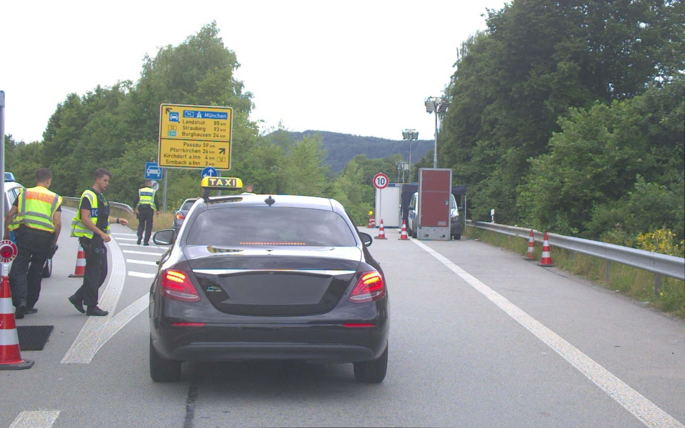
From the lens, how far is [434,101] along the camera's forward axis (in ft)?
151

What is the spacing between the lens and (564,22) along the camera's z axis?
45.6 m

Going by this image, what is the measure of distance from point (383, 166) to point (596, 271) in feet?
73.0

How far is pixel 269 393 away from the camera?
29.2 feet

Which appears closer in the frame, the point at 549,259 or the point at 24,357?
the point at 24,357

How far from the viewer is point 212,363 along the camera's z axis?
8501mm

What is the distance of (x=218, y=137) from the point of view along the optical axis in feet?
185

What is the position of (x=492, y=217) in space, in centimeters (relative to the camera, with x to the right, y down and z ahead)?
(629, 33, 5036)

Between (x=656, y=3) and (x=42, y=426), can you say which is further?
(x=656, y=3)

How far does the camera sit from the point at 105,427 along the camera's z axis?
7.84m

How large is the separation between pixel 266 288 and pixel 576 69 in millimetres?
37091

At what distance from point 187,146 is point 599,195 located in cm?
3070

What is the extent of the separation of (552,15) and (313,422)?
129 feet

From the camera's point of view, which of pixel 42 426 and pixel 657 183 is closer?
pixel 42 426

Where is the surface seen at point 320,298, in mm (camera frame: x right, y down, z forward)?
(-141, 621, 8584)

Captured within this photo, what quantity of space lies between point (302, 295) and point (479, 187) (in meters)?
53.7

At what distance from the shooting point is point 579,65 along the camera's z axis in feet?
145

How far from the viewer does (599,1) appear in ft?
147

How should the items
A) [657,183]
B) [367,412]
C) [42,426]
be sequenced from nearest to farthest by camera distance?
[42,426]
[367,412]
[657,183]

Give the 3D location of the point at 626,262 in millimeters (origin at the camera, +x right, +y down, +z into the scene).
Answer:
(4918, 901, 20989)

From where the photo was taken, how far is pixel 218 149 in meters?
56.3

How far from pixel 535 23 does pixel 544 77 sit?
7.66 feet

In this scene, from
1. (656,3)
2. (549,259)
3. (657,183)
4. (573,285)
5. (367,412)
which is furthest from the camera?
(656,3)
